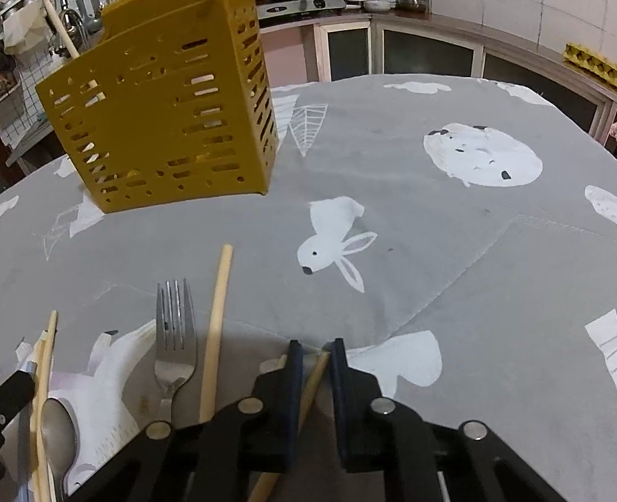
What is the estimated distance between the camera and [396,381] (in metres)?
0.111

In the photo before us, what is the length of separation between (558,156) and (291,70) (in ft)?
3.809

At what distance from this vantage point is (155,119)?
157 millimetres

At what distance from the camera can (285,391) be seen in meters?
0.085

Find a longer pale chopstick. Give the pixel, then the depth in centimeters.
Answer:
[215, 330], 13.4 centimeters

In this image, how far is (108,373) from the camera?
0.122 metres

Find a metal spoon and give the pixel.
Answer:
[61,431]

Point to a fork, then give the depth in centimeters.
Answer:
[174, 330], 13.6 centimeters

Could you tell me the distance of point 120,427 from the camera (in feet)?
0.337

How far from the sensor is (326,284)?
0.145 meters

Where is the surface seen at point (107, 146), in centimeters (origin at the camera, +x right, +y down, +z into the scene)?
(-14.0, -7.5, 16.8)

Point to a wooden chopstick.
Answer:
[311, 389]

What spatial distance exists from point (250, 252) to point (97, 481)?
0.442ft

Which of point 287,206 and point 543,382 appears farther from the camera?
point 287,206

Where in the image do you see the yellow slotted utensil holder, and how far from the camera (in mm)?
(166,109), 153 mm

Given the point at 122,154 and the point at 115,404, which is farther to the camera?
the point at 122,154

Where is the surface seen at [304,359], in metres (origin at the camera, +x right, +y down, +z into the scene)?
(-0.002, 0.046, 0.122)

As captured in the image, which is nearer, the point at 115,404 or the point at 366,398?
the point at 366,398

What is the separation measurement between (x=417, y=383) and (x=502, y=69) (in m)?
1.187

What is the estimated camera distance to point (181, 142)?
0.171 meters

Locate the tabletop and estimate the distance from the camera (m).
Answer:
(485,266), 0.140 m

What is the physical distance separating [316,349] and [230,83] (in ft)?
0.471

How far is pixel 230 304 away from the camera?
0.471 ft
